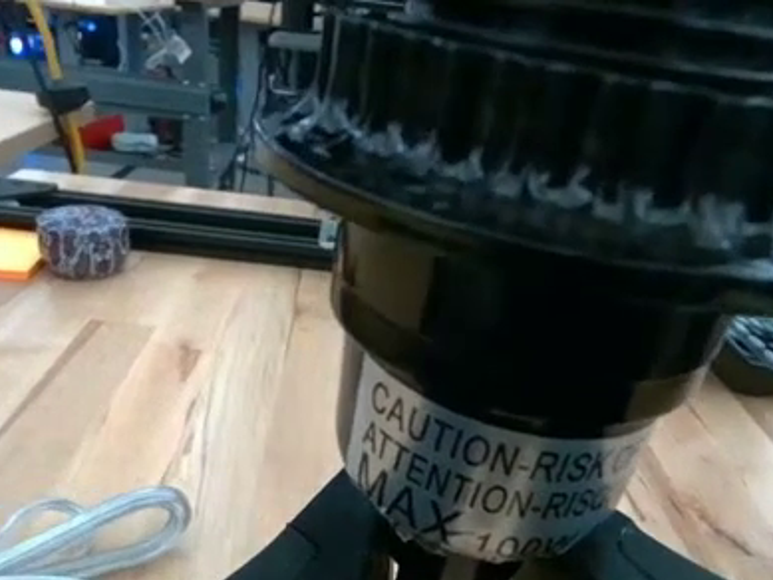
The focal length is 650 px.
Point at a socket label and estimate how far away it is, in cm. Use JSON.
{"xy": [493, 493], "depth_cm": 6.6}
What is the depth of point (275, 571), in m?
0.064
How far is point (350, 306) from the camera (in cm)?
6.6
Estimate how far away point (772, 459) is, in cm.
33.7
